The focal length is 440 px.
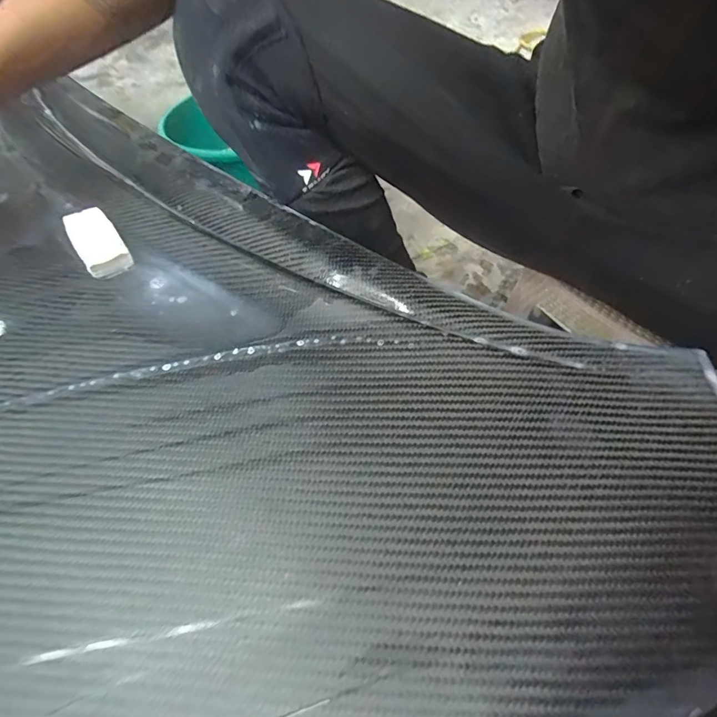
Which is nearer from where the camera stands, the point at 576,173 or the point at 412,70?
the point at 576,173

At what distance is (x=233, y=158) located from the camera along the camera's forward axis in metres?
0.614

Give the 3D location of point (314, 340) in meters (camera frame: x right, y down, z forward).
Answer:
(-0.030, -0.012, 0.294)

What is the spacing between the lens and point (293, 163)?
383 mm

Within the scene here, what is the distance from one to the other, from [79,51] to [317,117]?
193mm

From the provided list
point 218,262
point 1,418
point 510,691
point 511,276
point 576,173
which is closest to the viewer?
point 510,691

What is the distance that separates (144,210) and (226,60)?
0.146m

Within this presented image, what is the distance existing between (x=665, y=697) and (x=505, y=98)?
407 millimetres

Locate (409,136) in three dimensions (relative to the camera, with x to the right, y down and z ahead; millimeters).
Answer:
(43, -188, 368)

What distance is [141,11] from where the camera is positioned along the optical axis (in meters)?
0.344

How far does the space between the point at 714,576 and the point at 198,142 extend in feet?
2.578

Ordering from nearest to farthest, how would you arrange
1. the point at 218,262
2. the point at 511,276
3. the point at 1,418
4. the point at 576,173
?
the point at 1,418
the point at 576,173
the point at 218,262
the point at 511,276

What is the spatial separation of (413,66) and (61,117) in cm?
64.6

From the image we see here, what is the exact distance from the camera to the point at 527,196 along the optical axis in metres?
0.362

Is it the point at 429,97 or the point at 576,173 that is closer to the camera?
the point at 576,173

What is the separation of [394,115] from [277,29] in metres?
0.107

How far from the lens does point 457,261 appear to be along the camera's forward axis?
80.3cm

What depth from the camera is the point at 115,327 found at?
314 millimetres

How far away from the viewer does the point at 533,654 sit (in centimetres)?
18.4

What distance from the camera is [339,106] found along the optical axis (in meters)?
0.346

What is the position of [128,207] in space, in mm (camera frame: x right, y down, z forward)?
(-209, -137, 395)

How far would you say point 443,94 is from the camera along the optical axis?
1.195 feet

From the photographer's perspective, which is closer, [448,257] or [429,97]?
[429,97]
